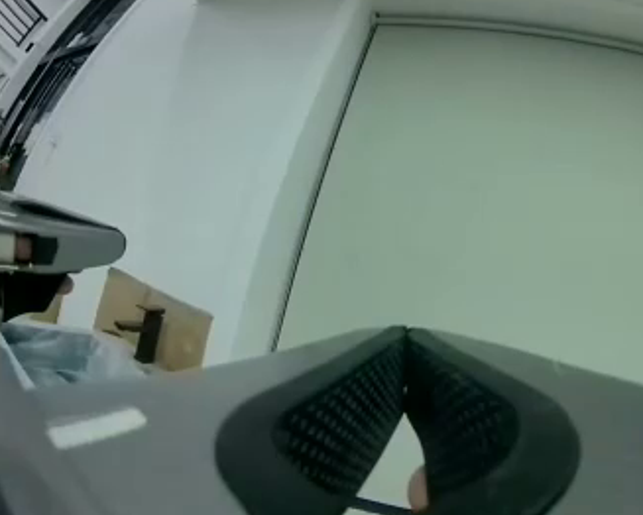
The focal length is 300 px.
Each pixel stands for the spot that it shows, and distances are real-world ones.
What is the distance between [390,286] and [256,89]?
3.165 feet

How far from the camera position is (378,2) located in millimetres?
1165

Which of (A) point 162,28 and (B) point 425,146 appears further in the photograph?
(A) point 162,28

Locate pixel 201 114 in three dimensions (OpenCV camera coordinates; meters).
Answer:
(-0.558, -0.592, 1.227)

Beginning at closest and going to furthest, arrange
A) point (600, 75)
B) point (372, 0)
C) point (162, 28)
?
1. point (600, 75)
2. point (372, 0)
3. point (162, 28)

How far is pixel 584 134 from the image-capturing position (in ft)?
2.583

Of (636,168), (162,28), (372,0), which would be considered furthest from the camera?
(162,28)

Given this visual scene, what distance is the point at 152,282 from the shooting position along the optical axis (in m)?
1.088

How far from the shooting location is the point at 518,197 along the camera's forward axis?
2.843 feet

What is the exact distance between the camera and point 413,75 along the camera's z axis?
111.6 centimetres

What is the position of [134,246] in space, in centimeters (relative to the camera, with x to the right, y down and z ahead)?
(-74.3, -1.4, 117.1)

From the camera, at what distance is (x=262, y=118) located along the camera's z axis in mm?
1093

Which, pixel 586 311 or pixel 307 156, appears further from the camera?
pixel 307 156

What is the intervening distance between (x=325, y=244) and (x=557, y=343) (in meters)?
0.855

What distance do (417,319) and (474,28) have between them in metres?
1.412

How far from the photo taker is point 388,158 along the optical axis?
3.541ft

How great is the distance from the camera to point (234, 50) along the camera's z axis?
129.2 centimetres

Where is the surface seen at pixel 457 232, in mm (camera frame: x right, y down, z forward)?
(453, -71, 932)

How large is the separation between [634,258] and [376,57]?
1.422 metres

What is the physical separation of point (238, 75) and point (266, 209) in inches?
28.91

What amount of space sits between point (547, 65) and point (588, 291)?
40.53 inches

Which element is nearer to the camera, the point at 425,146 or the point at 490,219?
the point at 490,219

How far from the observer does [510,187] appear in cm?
88.2
